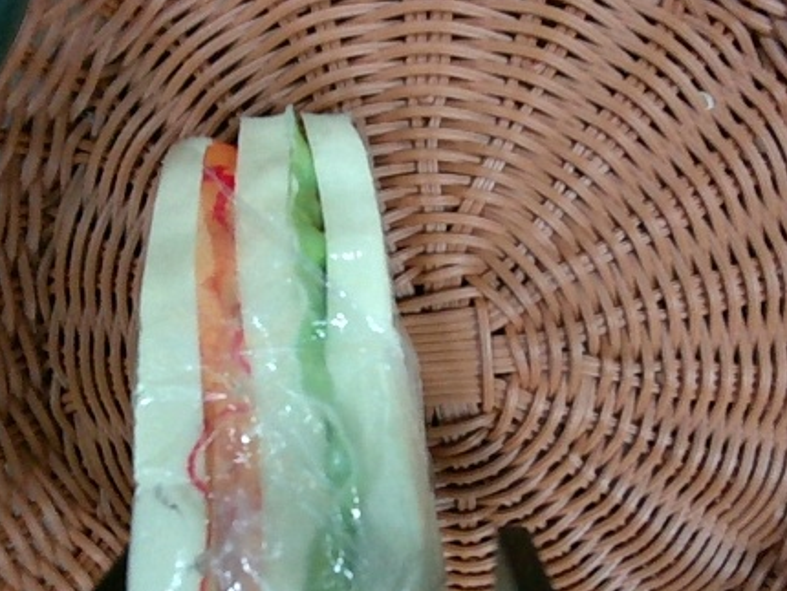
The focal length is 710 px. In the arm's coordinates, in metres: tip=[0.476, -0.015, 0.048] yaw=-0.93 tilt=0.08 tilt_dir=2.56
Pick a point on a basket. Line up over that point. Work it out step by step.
Basket: pixel (663, 108)
Spot straight below the gripper: (358, 488)
Error right in the image ≈ 0.078 m
Error up in the image ≈ 0.101 m
Image right, in the arm's axes = (cos(yaw), sin(yaw)) = (cos(-0.93), sin(-0.93)) = (0.598, -0.802)
Image up, in the arm's axes = (-sin(yaw), cos(yaw)) = (0.802, 0.598)
Move = error right * image right + error up * image up = 0.078 * (0.598, -0.802) + 0.101 * (0.802, 0.598) = (0.128, -0.002) m
Goal = tip + move = (0.476, -0.015) + (0.128, -0.002) = (0.604, -0.017) m
Distance to move = sqrt(0.128^2 + (-0.002)^2) = 0.128 m
Already lined up (within 0.02 m)? 0.128 >= 0.02, so no
